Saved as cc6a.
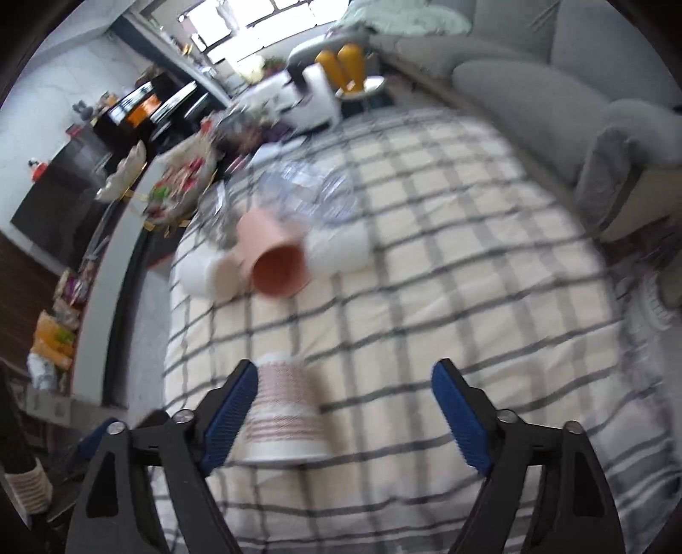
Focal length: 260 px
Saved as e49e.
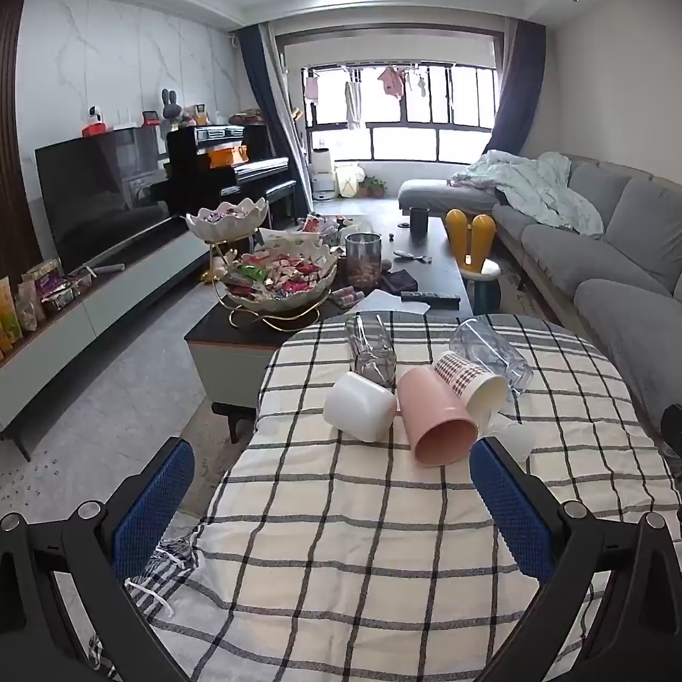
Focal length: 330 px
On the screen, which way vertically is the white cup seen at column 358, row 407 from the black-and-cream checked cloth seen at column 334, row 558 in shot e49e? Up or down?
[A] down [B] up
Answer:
[B] up
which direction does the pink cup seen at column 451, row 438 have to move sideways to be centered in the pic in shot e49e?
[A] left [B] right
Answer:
[A] left
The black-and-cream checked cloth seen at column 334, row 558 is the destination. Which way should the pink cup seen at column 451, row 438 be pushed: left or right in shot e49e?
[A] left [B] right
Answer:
[A] left
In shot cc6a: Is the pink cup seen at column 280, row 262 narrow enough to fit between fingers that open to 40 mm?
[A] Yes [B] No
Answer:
[B] No
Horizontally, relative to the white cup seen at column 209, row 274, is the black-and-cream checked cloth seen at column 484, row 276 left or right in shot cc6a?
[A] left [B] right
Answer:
[B] right
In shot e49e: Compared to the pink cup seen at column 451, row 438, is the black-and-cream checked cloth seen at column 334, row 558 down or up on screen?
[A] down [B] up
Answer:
[A] down
